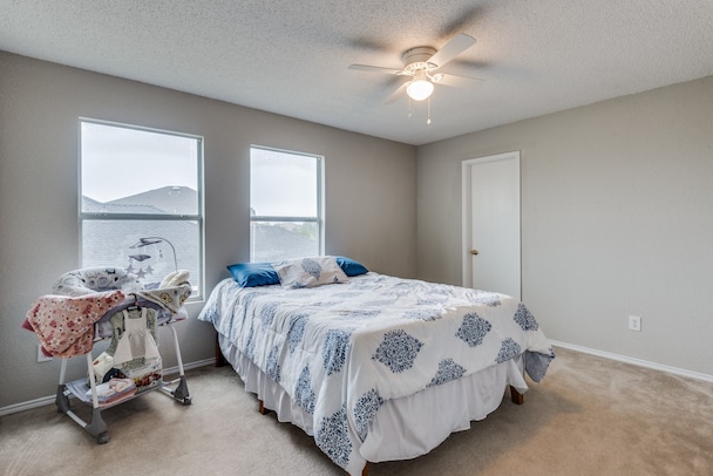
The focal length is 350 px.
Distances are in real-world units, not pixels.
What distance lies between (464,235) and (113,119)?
390 centimetres

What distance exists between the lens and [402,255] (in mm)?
4971

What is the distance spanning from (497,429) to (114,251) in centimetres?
307

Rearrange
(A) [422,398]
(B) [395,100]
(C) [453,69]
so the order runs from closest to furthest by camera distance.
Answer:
(A) [422,398] < (C) [453,69] < (B) [395,100]

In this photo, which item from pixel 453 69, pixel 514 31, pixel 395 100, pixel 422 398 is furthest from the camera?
pixel 395 100

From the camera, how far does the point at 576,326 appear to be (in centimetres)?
363

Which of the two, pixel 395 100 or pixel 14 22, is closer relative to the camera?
pixel 14 22

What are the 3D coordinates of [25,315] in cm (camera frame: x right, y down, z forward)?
(-233, 55, 243)

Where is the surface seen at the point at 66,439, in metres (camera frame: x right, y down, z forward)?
(-1.72, 1.19, 2.04)

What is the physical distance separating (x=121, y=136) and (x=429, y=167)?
3654 mm

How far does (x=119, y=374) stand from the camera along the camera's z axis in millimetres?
2566

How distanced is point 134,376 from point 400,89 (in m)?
2.92

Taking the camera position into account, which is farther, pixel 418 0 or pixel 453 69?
pixel 453 69

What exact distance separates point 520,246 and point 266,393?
10.4ft

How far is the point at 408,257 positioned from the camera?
5051 mm

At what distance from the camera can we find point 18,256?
2.40 m

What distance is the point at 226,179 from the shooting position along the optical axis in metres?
3.34

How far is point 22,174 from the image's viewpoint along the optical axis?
7.94ft

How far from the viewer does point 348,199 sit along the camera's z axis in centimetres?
432

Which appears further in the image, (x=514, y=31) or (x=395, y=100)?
(x=395, y=100)

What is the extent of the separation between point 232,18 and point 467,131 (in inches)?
126

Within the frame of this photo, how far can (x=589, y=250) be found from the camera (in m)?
3.54

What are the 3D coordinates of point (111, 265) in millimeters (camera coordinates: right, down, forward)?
(-1953, 221, 2773)
